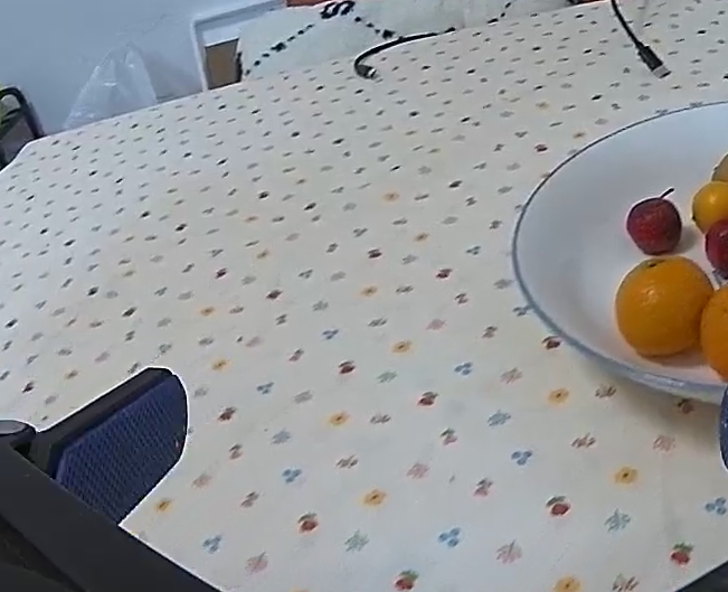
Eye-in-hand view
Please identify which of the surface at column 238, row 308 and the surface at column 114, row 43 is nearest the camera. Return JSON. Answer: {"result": "surface at column 238, row 308"}
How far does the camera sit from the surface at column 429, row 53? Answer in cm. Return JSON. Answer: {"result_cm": 67.3}
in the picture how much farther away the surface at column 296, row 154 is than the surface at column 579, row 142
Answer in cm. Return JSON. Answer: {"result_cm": 9.6}
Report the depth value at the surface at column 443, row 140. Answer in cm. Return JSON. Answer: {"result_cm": 52.7}
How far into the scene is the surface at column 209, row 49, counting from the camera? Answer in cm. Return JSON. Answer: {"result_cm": 187.4}
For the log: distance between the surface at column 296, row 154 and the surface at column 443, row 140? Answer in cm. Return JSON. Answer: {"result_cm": 10.7}
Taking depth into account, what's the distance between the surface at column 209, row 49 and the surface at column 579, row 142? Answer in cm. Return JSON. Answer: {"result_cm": 155.9}
